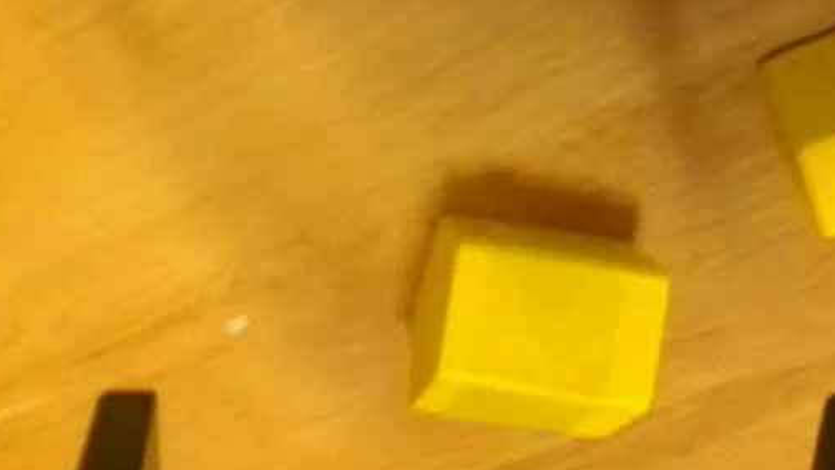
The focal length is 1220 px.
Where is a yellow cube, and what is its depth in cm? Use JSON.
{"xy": [543, 301], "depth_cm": 22.2}
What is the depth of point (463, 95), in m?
0.229
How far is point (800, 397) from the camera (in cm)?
27.0
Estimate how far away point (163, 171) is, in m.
0.244
